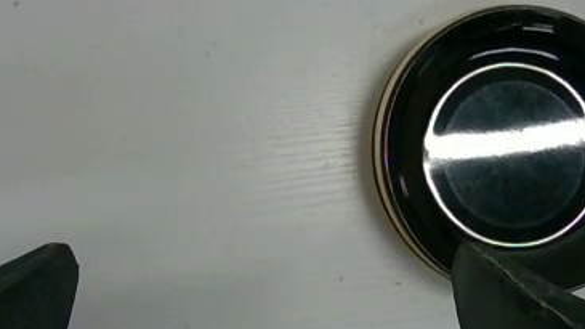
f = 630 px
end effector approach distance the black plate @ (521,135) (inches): 5.7
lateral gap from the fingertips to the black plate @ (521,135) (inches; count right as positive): +5.1
